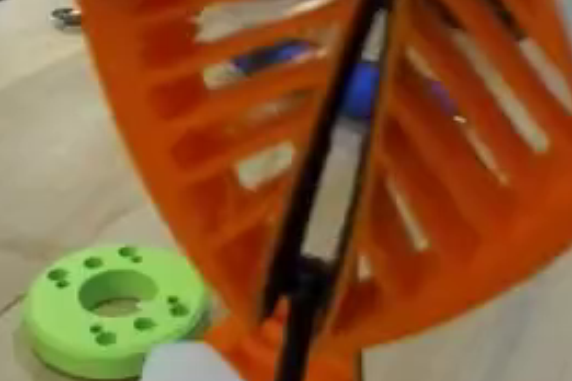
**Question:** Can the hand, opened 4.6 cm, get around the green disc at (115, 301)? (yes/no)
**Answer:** No.

